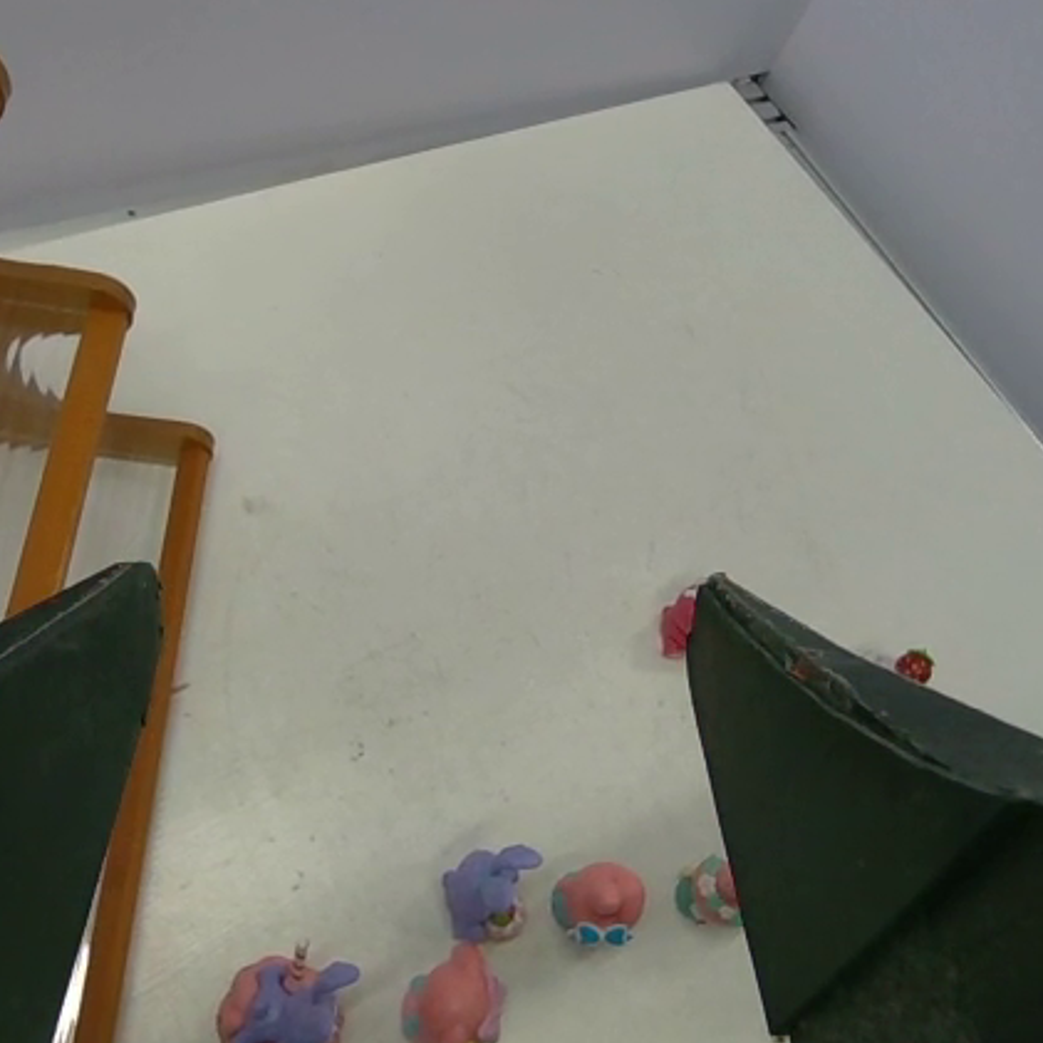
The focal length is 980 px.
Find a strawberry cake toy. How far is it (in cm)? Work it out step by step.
Location: (598, 903)
Endpoints: (553, 905), (642, 905)
Apparent size = 642 - 553 = 89 px
Physical size ≈ 4.9 cm
Distance from the camera = focal length · physical size / apparent size = 980 · 4.9 / 89 = 54.0 cm
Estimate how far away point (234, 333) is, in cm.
71.8
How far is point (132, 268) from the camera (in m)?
0.731
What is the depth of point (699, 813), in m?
0.606
